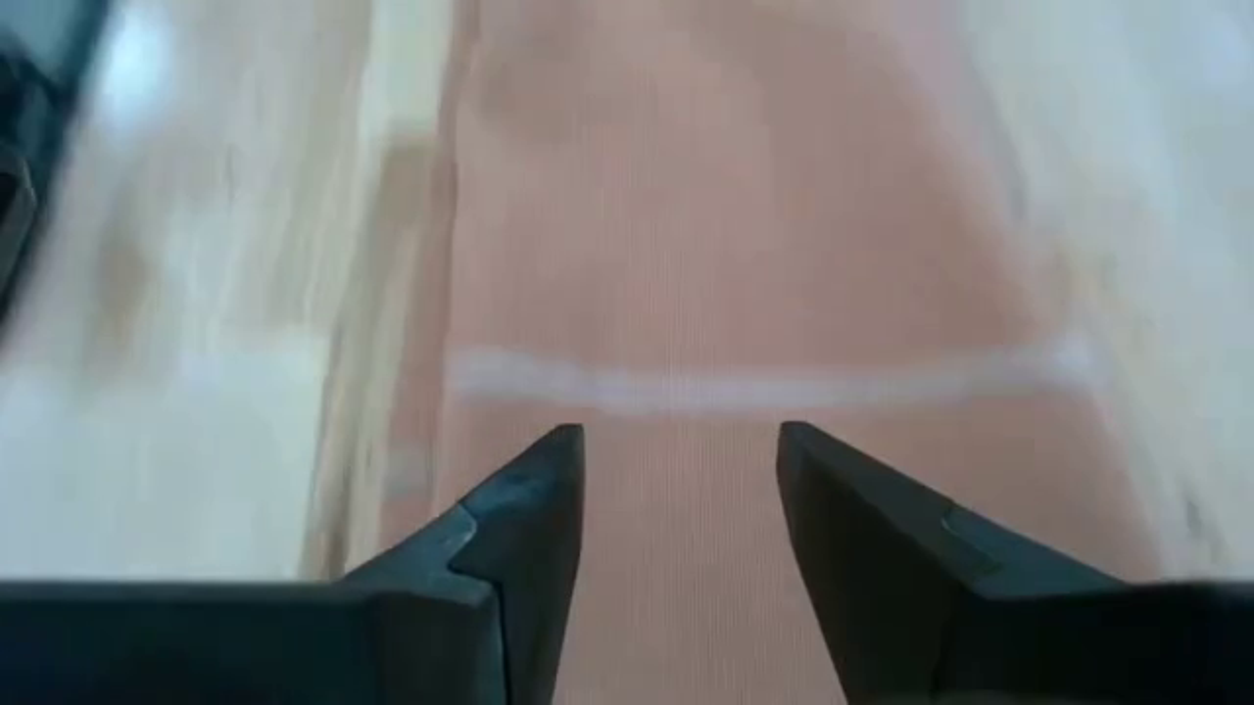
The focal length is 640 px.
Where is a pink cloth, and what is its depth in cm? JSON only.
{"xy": [729, 255], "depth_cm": 18.7}
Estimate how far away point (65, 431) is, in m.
0.173
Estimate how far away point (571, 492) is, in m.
0.090
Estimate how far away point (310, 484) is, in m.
0.167
